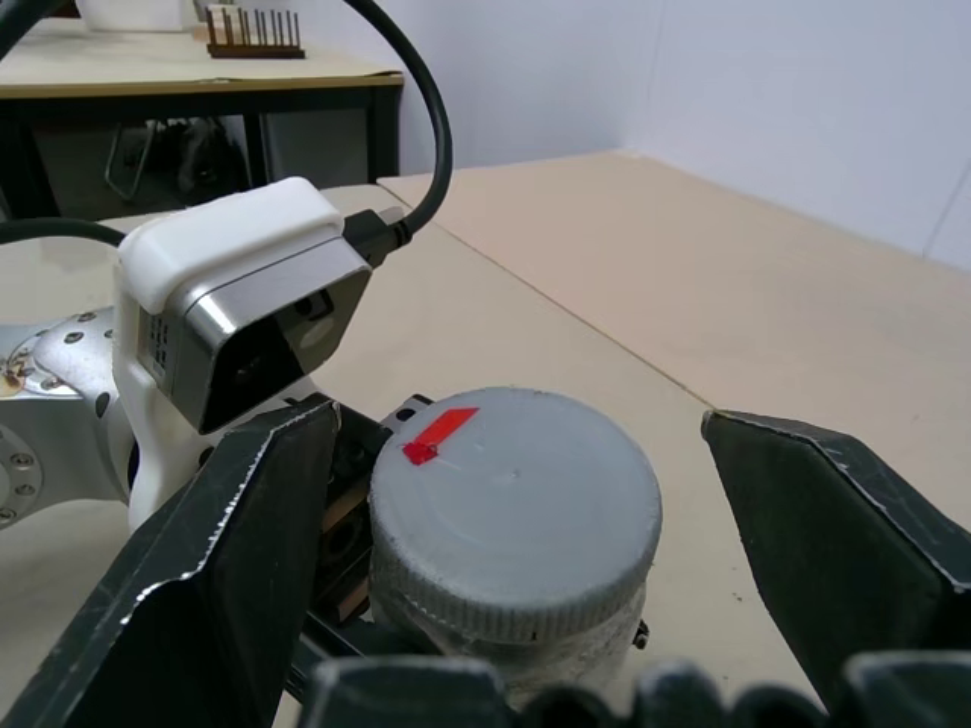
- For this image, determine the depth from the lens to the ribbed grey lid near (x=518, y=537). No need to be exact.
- Looks like 9 centimeters.
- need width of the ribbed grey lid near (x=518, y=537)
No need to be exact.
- About 4 centimeters.
